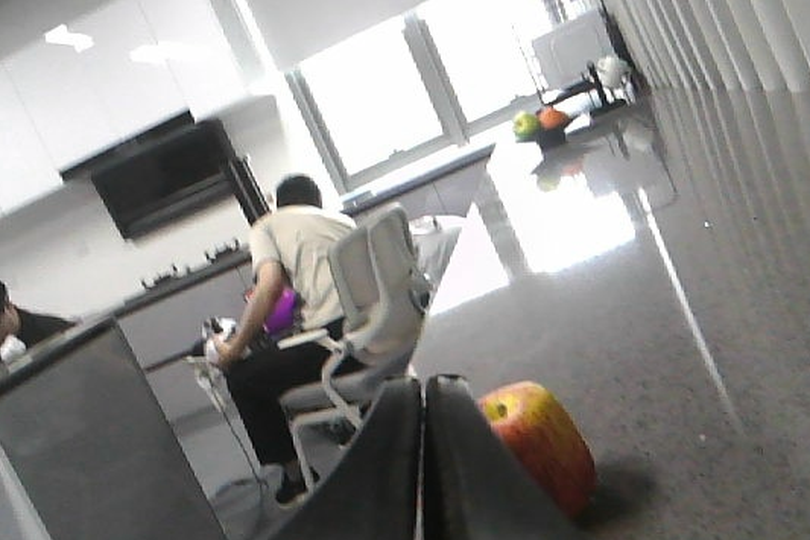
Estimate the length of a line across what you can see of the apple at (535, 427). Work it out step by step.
Actual size ~ 7.0 cm
Opposite edges: (502, 386), (590, 495)
Size in the image = sqrt((590 - 502)**2 + (495 - 386)**2) = 140 px
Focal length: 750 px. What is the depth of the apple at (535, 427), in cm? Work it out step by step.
Distance = focal length * actual size / size in the image = 750 * 7.0 / 140 = 37.5 cm
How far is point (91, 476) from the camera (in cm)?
198.0
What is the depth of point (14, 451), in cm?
176.8
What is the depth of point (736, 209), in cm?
79.5
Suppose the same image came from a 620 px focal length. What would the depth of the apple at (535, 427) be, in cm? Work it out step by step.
Distance = focal length * actual size / size in the image = 620 * 7.0 / 140 = 31.0 cm
